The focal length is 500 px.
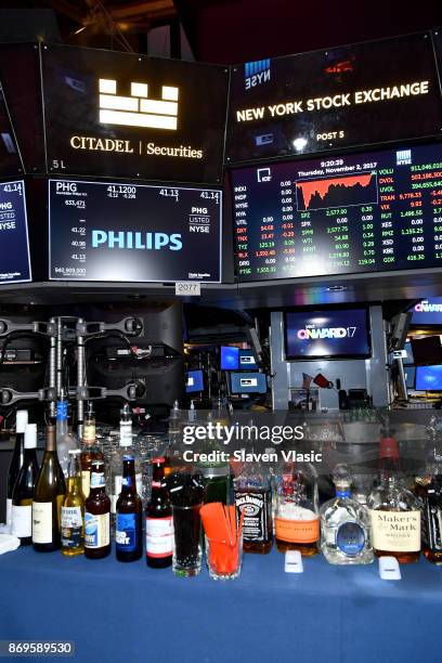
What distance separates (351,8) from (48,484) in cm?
311

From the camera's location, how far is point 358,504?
4.74 ft

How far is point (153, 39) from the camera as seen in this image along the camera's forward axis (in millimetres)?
4172

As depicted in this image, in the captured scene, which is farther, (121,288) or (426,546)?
(121,288)

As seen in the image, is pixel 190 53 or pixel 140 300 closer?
pixel 140 300

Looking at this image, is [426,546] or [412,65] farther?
[412,65]

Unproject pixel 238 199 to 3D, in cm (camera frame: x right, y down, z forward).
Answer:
(9, -63, 239)

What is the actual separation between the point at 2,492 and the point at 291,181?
1824mm

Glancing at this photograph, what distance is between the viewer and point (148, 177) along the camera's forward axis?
225 cm

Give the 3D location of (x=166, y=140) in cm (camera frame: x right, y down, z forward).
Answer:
(-25, -87, 227)

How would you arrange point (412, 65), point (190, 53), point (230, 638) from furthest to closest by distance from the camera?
1. point (190, 53)
2. point (412, 65)
3. point (230, 638)

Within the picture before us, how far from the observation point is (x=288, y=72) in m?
2.27

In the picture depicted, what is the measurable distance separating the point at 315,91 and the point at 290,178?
39 centimetres

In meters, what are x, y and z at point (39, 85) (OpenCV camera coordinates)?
(-0.78, -1.06, 2.14)

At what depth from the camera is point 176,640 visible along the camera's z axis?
1262 millimetres

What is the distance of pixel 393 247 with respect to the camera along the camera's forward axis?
225cm

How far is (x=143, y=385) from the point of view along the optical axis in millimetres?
2291

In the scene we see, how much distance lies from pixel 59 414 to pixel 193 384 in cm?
592

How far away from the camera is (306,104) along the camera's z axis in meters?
2.27

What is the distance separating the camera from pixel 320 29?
305cm

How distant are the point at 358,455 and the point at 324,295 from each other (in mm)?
1190

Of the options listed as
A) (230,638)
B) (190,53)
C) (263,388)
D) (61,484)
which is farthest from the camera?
(263,388)

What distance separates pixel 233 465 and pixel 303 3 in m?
2.87
